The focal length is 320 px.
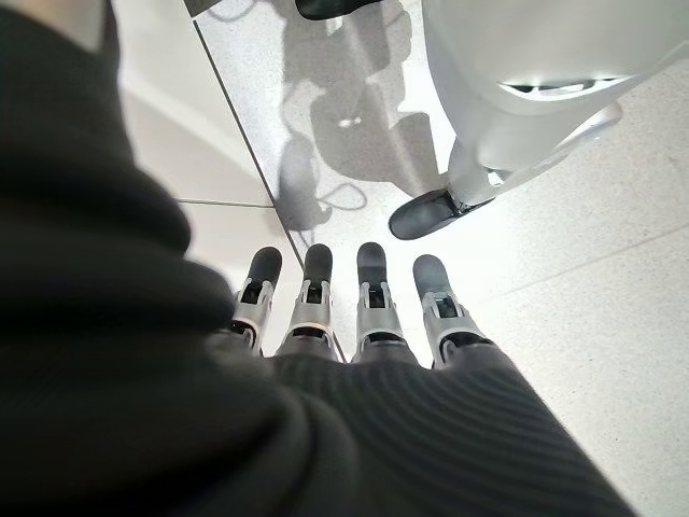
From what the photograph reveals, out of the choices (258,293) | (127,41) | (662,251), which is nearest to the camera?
(258,293)

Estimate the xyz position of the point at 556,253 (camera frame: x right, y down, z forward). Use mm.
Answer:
(379, -13, 508)

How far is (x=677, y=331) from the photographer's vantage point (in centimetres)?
48.5

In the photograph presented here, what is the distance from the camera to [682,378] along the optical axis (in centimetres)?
49.4

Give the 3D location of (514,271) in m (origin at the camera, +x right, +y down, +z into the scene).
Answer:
(0.322, 0.017, 0.525)

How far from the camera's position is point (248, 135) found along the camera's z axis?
572 mm

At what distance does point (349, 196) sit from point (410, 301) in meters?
0.213

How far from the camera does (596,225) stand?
19.35 inches

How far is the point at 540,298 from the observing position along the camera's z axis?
52.2cm

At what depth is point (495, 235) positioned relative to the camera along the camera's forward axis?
1.717ft

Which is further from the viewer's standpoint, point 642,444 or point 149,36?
point 642,444

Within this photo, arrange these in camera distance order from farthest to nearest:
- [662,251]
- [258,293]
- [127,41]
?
1. [662,251]
2. [127,41]
3. [258,293]

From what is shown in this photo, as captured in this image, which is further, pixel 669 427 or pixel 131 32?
pixel 669 427

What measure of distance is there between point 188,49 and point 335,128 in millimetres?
243

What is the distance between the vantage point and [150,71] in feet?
1.002

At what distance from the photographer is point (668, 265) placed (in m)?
0.478

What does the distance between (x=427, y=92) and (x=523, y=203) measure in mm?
234

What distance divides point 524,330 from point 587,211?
0.208 m

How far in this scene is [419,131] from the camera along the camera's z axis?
527 millimetres

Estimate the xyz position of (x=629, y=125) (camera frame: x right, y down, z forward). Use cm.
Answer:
(46.3, -20.2, 46.6)

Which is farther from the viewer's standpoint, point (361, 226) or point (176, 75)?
point (361, 226)

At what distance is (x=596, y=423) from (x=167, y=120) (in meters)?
0.766

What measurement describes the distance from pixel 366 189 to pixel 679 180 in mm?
463
